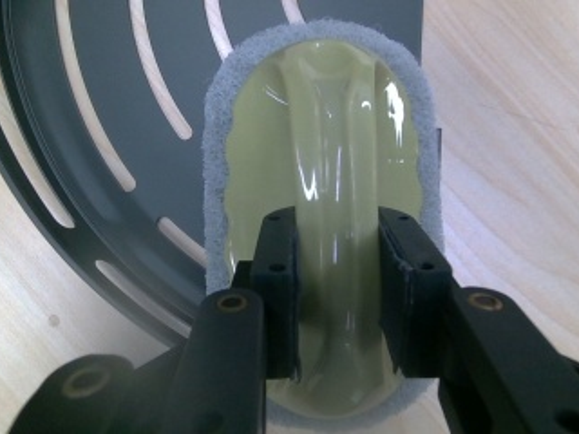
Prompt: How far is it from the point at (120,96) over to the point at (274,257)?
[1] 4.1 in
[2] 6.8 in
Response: [2] 6.8 in

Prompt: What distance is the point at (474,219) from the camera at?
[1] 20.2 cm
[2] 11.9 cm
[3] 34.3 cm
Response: [1] 20.2 cm

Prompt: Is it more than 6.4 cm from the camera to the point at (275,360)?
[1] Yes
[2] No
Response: [1] Yes

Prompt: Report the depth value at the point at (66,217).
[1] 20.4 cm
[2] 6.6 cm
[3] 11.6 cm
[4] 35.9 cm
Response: [1] 20.4 cm

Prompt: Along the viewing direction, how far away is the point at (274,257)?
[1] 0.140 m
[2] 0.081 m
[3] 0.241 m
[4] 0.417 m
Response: [2] 0.081 m

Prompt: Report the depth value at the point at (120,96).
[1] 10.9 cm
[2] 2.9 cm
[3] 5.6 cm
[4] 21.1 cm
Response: [4] 21.1 cm

